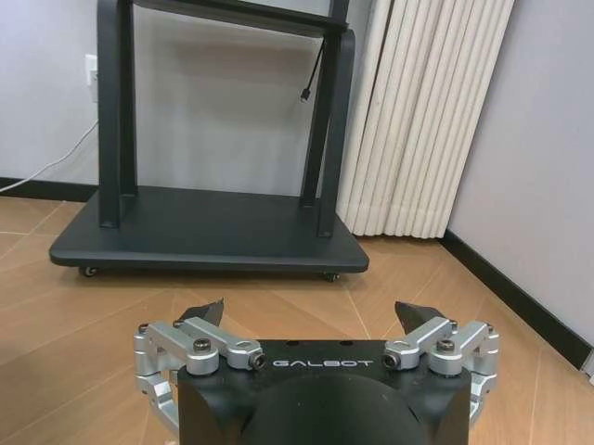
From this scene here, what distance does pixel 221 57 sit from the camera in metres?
1.034

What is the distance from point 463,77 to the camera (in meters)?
1.003

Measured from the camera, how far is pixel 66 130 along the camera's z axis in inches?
41.67

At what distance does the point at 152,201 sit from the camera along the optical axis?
39.81 inches

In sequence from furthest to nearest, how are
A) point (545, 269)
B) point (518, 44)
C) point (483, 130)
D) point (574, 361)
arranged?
1. point (483, 130)
2. point (518, 44)
3. point (545, 269)
4. point (574, 361)

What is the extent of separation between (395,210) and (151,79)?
82.6 cm

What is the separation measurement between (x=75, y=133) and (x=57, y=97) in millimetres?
103

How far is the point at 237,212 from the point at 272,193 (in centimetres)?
23.6

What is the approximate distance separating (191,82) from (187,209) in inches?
14.94

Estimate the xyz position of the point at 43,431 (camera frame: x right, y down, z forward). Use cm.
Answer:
(-33.3, 27.6, 48.5)

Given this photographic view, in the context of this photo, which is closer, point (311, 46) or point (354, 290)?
point (354, 290)

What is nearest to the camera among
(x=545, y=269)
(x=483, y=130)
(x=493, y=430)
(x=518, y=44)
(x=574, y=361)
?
(x=493, y=430)

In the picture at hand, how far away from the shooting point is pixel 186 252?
796mm

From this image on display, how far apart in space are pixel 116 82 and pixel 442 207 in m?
0.971

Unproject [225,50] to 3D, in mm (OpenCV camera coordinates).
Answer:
(-188, -499, 1029)

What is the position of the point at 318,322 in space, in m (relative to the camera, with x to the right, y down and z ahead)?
(0.057, 0.207, 0.777)

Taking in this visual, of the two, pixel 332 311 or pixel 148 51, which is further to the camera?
pixel 148 51

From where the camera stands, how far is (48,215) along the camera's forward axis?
3.394ft

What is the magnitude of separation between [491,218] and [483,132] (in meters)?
0.263

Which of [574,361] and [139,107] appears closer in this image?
[574,361]

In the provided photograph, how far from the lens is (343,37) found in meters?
0.843

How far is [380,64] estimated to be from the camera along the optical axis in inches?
38.08

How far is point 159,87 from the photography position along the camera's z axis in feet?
3.431
